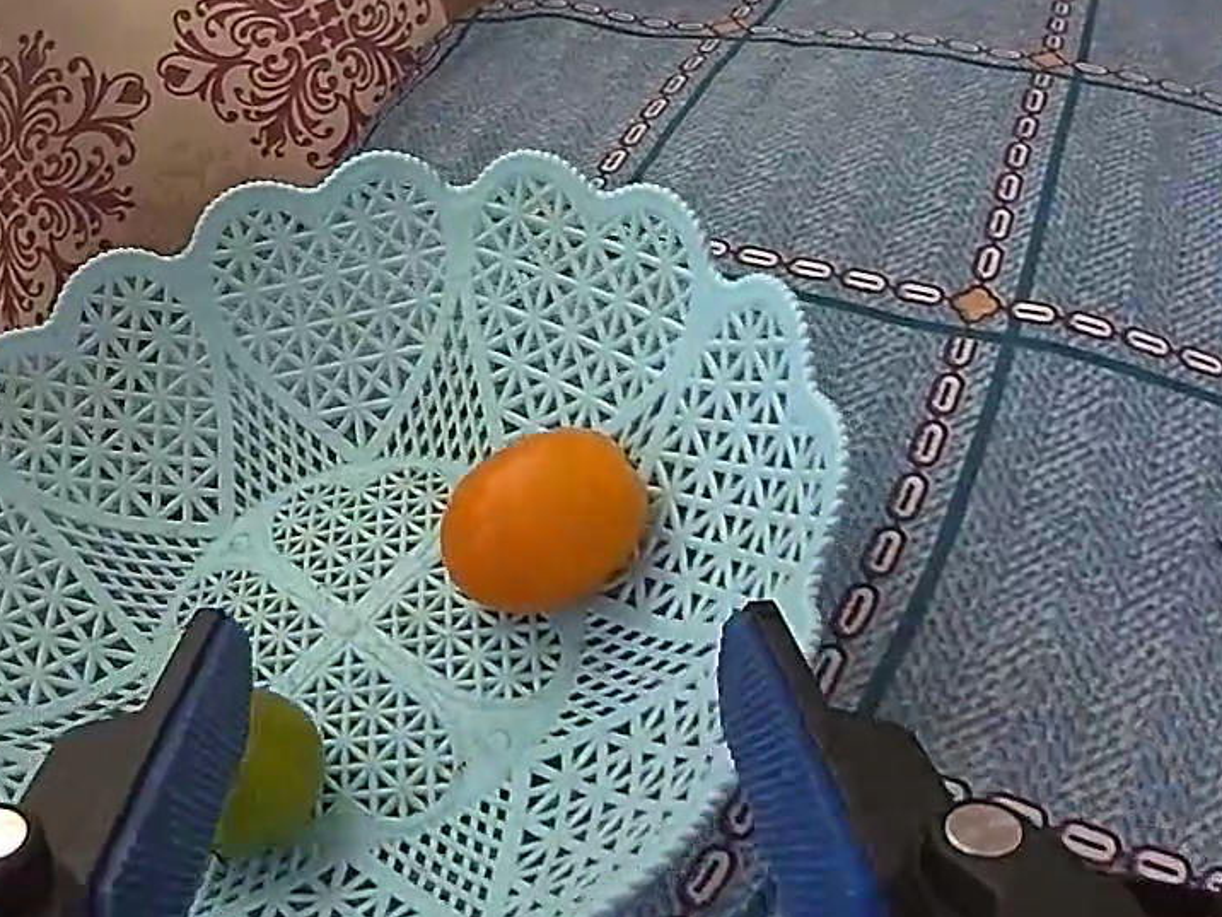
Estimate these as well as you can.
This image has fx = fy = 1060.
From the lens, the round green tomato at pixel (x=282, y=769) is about 18.0 centimetres away.
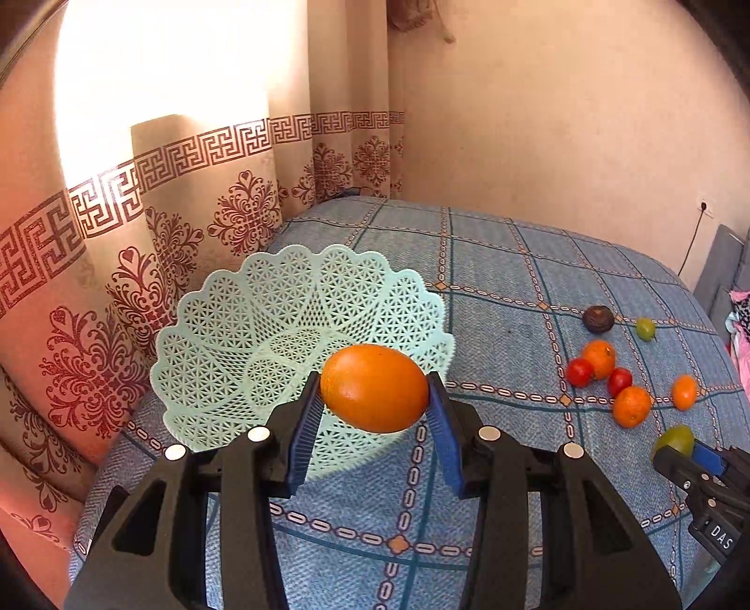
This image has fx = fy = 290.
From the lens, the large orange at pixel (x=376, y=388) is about 9.9 centimetres away.
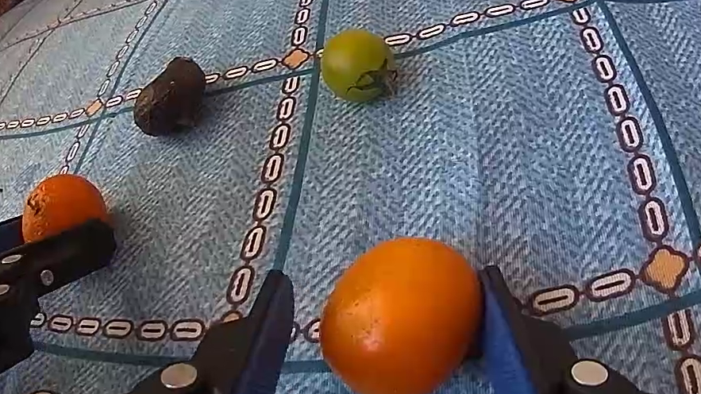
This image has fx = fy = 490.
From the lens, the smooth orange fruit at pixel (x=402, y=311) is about 9.9 centimetres away.
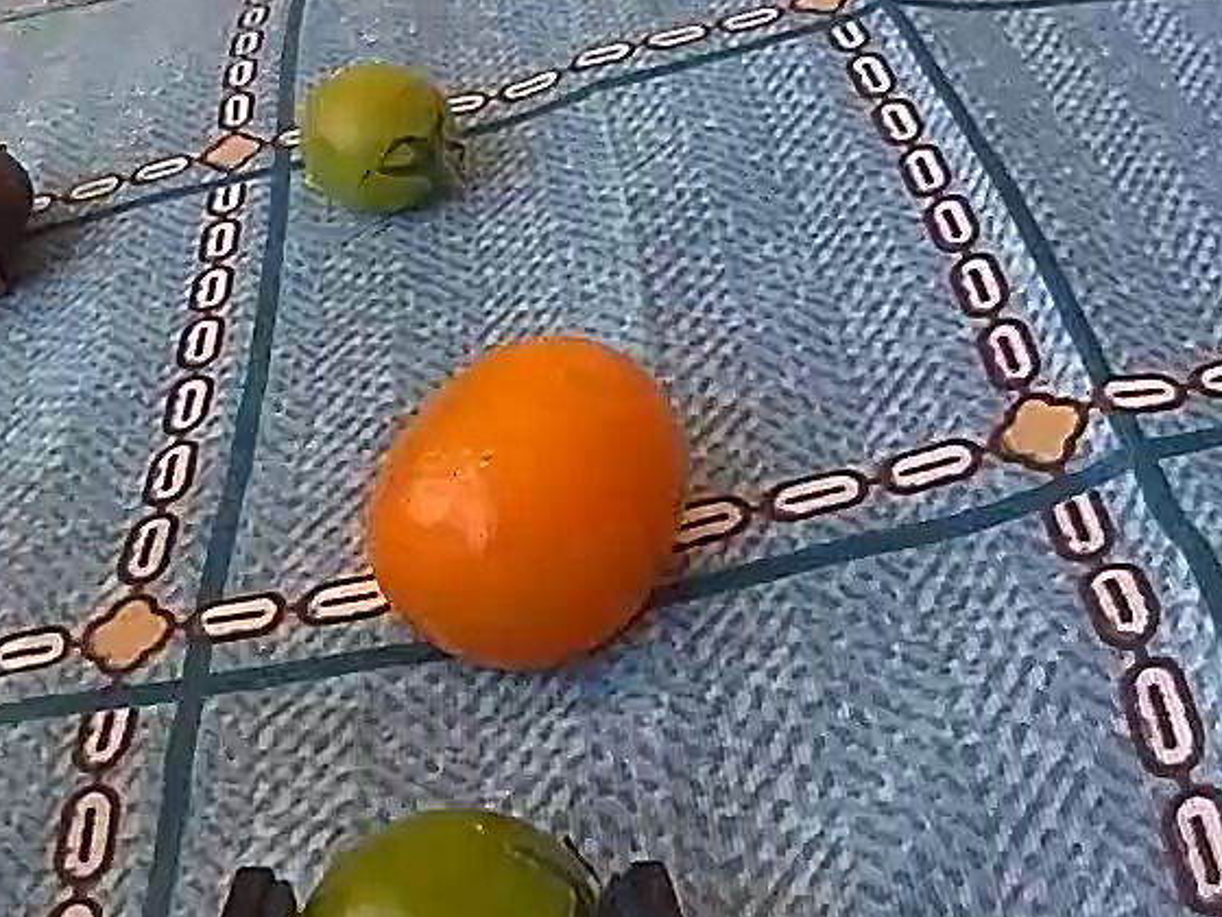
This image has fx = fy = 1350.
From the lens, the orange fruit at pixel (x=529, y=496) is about 14.7 centimetres away.
